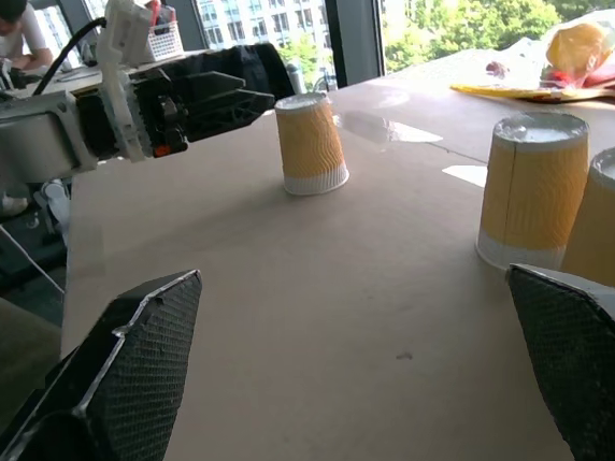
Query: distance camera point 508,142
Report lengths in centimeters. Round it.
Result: It's about 25 cm away.
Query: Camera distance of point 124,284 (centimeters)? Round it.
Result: Estimated at 35 cm.
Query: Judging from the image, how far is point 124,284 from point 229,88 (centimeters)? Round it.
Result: I get 18 cm.
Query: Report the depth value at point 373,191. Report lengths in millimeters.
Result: 411 mm from the camera.
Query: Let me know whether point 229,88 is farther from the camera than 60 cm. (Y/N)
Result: N
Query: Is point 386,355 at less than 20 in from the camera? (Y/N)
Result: Y
